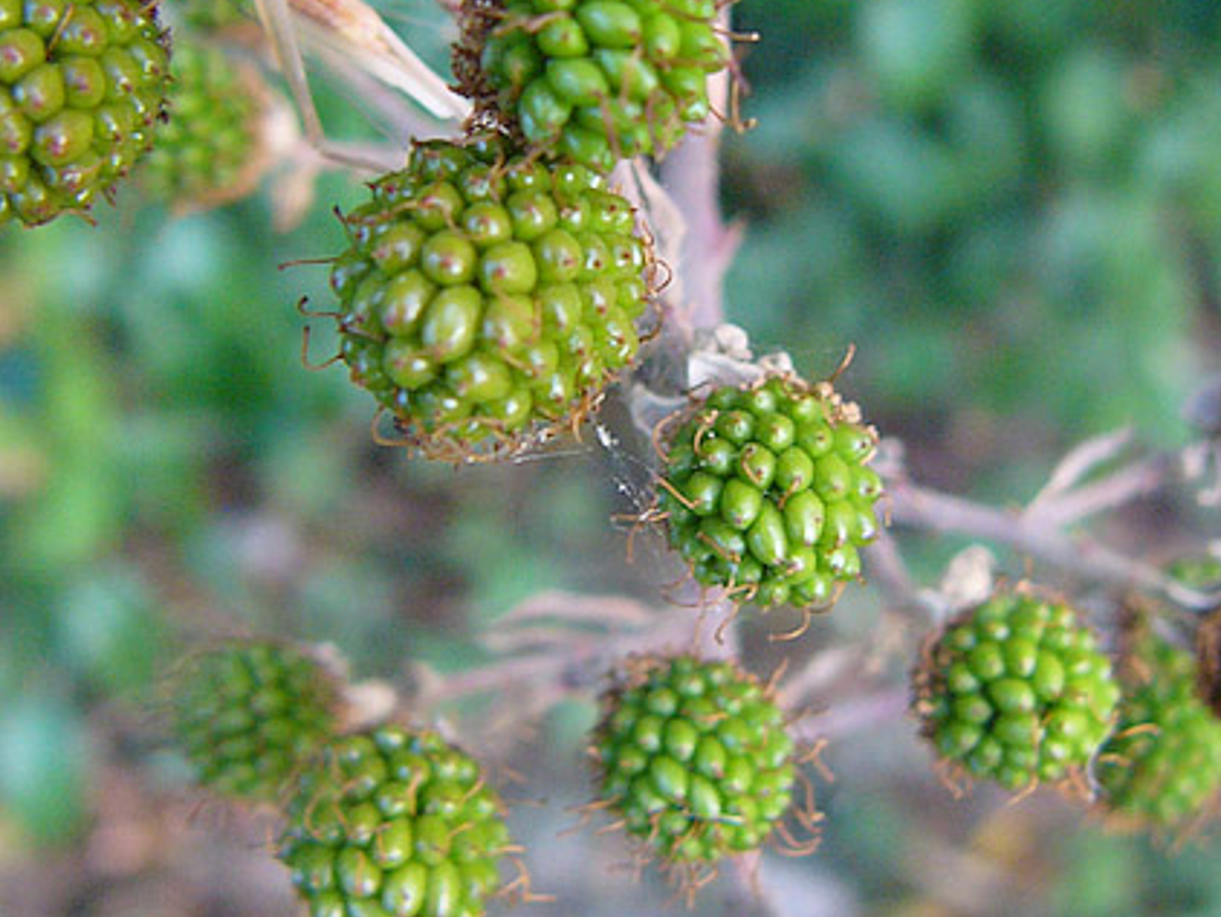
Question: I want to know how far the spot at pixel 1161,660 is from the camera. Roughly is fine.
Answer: The spot at pixel 1161,660 sits about 0.11 m away.

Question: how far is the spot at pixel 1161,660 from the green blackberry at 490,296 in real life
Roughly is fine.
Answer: Around 0.05 m.

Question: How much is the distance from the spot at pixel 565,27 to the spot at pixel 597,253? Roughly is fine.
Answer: Estimated: 0.01 m.

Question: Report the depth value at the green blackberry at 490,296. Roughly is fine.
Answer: I'd say 0.07 m.

